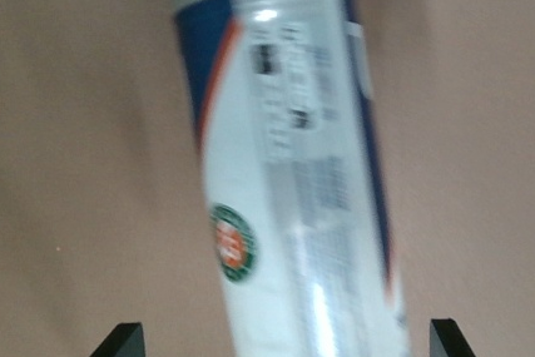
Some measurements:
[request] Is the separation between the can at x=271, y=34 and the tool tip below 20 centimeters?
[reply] yes
